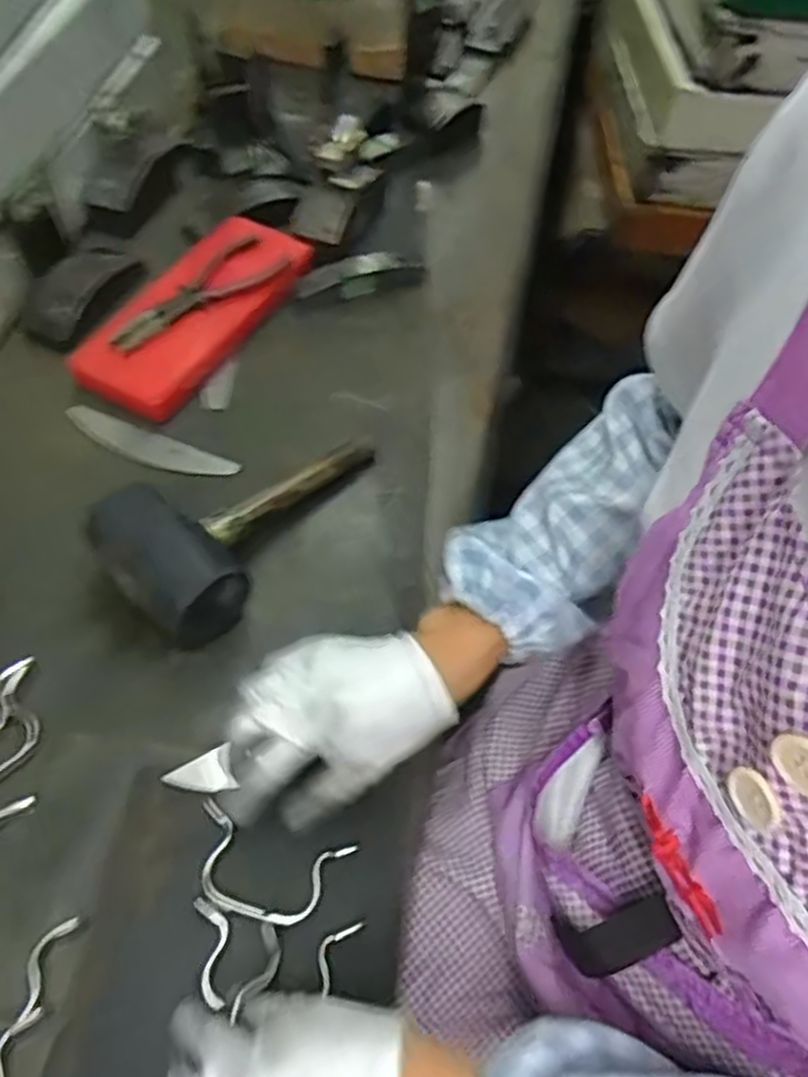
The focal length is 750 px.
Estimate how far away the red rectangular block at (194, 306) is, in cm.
72.1
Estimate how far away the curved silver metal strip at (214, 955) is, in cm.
42.2
